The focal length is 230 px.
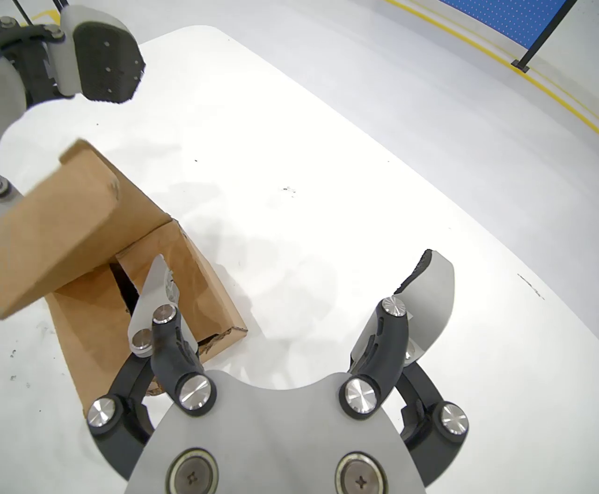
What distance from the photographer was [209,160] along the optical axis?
10.23 inches

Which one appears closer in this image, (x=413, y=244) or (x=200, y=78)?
(x=413, y=244)

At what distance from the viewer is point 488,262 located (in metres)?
0.215

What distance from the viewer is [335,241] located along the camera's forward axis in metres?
0.224

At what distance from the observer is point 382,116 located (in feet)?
3.904

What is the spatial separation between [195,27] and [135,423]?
53.9cm

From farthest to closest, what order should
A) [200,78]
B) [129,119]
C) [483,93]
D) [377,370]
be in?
[483,93] > [200,78] > [129,119] > [377,370]

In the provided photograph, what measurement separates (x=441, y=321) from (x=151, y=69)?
1.494 ft

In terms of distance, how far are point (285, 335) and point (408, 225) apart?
0.167 metres

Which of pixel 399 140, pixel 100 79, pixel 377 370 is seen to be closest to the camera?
pixel 377 370

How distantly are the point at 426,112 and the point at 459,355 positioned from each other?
1.503 metres

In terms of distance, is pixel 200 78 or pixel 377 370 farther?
pixel 200 78

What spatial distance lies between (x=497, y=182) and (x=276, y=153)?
1386mm

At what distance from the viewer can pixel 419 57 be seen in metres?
1.413

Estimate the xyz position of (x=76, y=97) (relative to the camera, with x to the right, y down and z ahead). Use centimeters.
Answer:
(-29.0, -20.8, 30.2)

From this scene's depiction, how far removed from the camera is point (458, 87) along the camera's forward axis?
1.305 metres

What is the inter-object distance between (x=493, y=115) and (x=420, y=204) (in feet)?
5.532

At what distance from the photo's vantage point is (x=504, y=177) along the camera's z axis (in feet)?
3.490

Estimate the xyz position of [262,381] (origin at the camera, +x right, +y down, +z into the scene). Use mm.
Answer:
(-16, 112, 180)

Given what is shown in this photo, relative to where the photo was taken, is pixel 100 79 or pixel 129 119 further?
pixel 129 119

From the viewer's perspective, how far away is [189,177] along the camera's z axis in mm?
251

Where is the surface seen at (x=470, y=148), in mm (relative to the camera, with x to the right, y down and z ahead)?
(1031, -513, 1125)

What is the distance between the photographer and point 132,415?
0.067 meters
